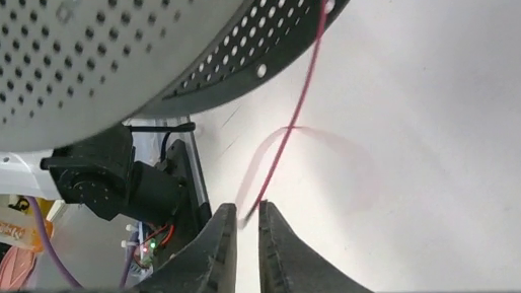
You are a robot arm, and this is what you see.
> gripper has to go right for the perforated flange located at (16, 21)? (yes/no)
no
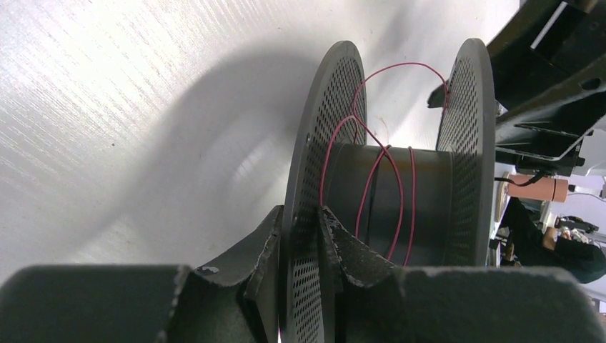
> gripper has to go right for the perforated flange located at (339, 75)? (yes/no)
yes
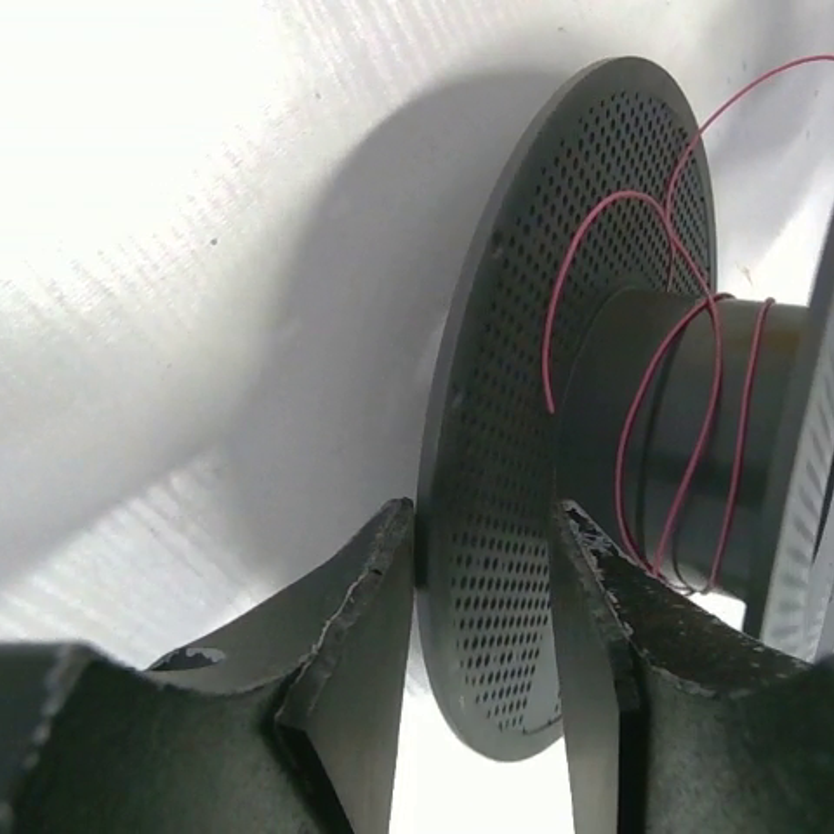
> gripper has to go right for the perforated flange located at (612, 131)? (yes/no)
yes
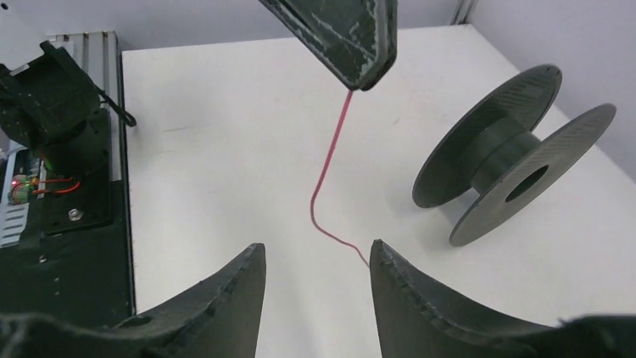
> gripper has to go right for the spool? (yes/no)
yes
